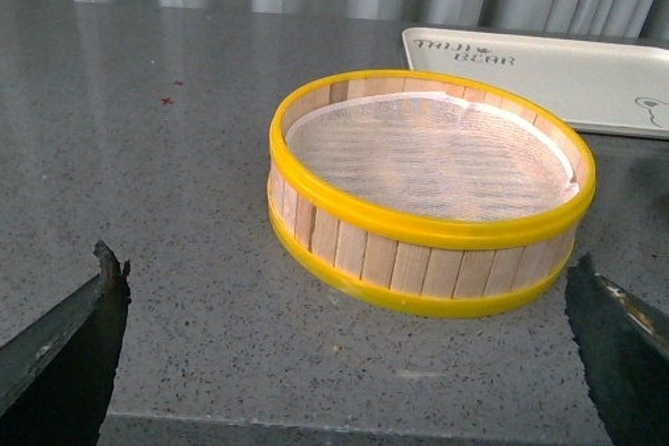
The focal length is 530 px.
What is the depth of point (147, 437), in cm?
24.7
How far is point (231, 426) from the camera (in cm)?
24.3
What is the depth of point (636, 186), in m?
0.437
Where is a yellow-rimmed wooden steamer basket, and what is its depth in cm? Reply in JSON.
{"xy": [434, 261], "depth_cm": 28.0}
